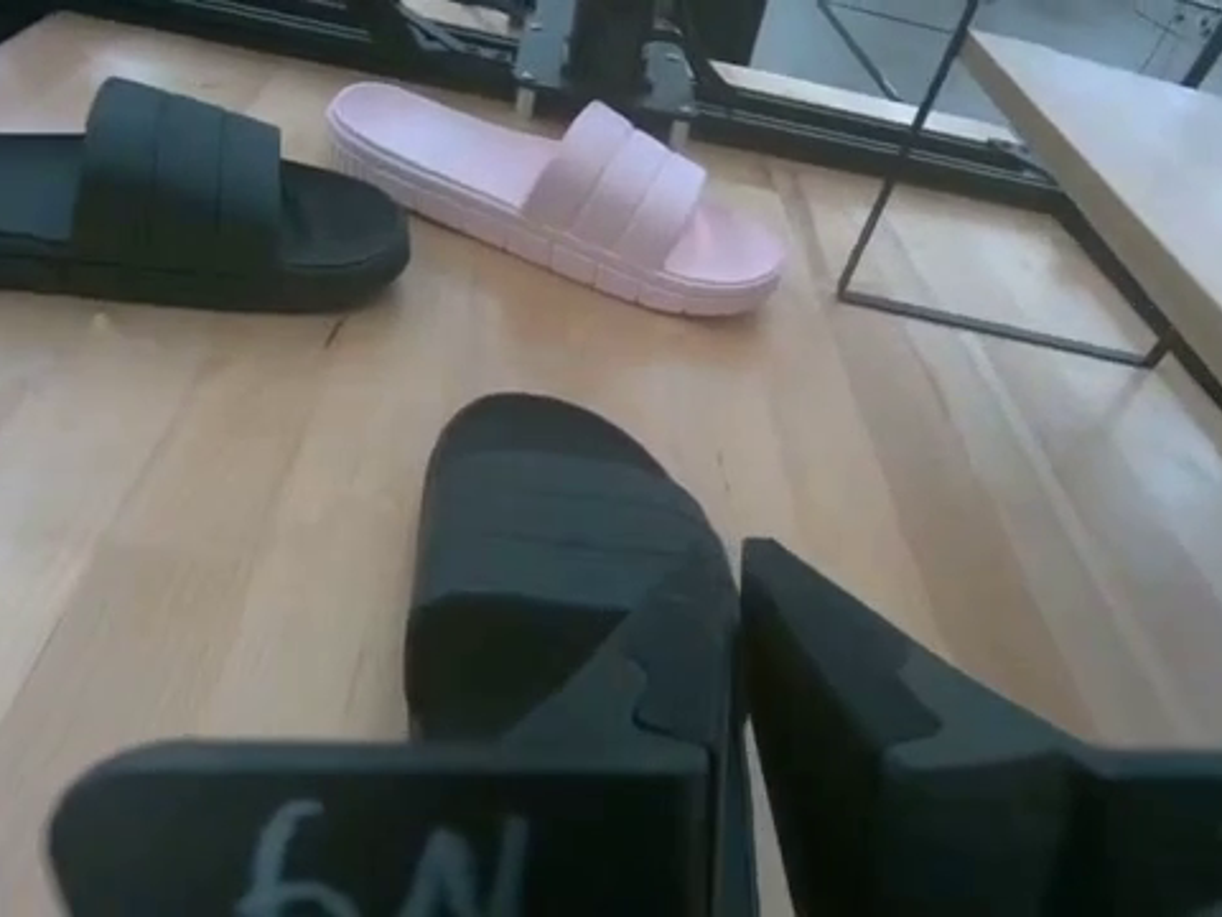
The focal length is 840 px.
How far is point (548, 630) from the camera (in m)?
0.196
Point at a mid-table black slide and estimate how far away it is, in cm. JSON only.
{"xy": [148, 212], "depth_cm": 30.5}
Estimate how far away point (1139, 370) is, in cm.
48.6
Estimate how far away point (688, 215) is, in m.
0.402
